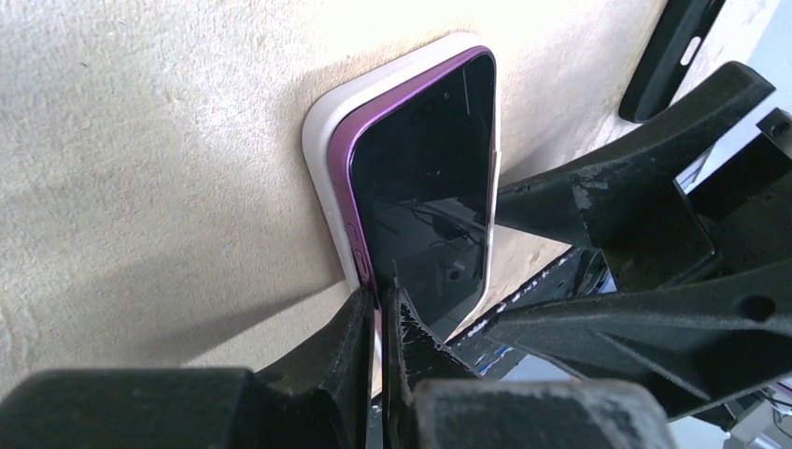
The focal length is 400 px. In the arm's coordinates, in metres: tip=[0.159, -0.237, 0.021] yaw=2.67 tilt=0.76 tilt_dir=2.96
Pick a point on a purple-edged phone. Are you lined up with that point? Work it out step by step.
Purple-edged phone: at (411, 150)
Where the gripper would land if lowered straight down: (352, 272)
Gap right in the image ≈ 0.013 m
Gap up in the image ≈ 0.055 m
Image right, in the arm's axes = (cos(yaw), sin(yaw)) = (cos(2.67), sin(2.67)) = (-0.891, 0.454)
Image up, in the arm's axes = (-sin(yaw), cos(yaw)) = (-0.454, -0.891)
Move = gap right · image right + gap up · image up = 0.013 · (-0.891, 0.454) + 0.055 · (-0.454, -0.891) = (-0.037, -0.043) m
Goal = tip + move = (0.159, -0.237) + (-0.037, -0.043) = (0.122, -0.280) m
Length of the move = √((-0.037)² + (-0.043)²) = 0.057 m
Lined up (within 0.02 m)? 0.057 ≥ 0.02, so no
